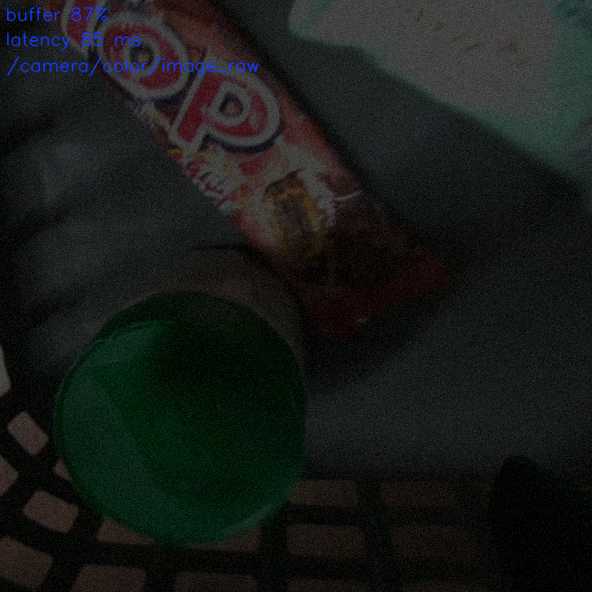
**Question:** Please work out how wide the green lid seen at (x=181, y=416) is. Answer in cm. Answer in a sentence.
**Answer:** For the green lid seen at (x=181, y=416), the width is 6.3 cm.

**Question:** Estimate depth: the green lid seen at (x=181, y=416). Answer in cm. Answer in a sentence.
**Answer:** The distance from the camera to the green lid seen at (x=181, y=416) is 13.5 cm.

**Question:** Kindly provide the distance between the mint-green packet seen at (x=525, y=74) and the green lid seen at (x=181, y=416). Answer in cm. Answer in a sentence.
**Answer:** Going straight from the mint-green packet seen at (x=525, y=74) to the green lid seen at (x=181, y=416) covers 14.5 cm.

